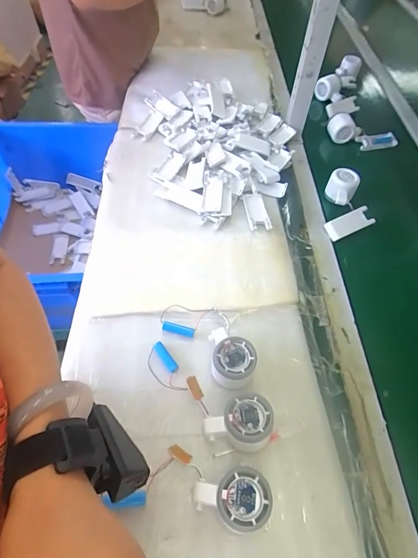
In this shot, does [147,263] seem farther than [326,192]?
No

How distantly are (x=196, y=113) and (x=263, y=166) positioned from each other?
239mm

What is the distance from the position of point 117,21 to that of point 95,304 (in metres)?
0.74

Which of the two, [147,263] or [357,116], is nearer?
[147,263]

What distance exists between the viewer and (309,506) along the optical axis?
39.9 cm

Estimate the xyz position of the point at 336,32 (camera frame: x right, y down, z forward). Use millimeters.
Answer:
(843, -1632, 2252)

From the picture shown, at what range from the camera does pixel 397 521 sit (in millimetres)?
399

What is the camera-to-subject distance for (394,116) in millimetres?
990

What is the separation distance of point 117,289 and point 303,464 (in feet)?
1.19

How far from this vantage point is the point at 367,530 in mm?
387

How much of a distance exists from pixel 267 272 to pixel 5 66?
76.48 inches

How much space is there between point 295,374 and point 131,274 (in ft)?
0.99

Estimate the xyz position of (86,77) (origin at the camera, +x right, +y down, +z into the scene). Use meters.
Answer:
(-0.324, -0.531, 0.897)

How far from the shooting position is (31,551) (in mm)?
175

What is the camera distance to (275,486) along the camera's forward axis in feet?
1.34

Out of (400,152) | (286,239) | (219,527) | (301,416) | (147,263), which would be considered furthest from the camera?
(400,152)

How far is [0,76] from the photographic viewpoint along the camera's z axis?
1743 mm

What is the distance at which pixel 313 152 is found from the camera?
0.95m

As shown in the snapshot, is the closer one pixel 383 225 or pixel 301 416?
pixel 301 416

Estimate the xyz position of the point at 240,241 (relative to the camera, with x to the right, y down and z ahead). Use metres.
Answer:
(0.059, -0.070, 0.630)

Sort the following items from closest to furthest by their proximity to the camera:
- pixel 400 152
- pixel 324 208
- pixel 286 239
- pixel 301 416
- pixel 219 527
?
pixel 219 527 → pixel 301 416 → pixel 286 239 → pixel 324 208 → pixel 400 152

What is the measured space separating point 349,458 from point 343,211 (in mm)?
468

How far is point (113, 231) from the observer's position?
61.6cm
